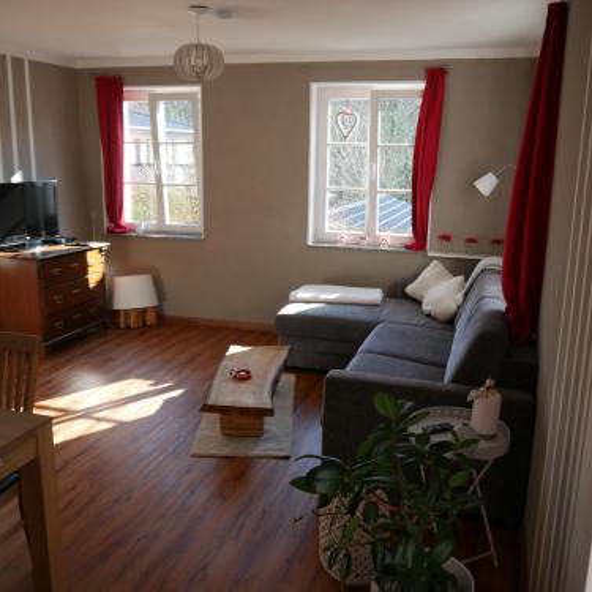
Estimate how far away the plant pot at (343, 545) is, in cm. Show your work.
Endpoints: (337, 498), (349, 585)
Real size ≈ 33.1 cm
Size in the image = √((349 − 337)² + (585 − 498)²) = 88 px
Focal length ≈ 610 px
Distance = focal length × real size ÷ size in the image = 610 × 33.1 ÷ 88 = 229.4 cm
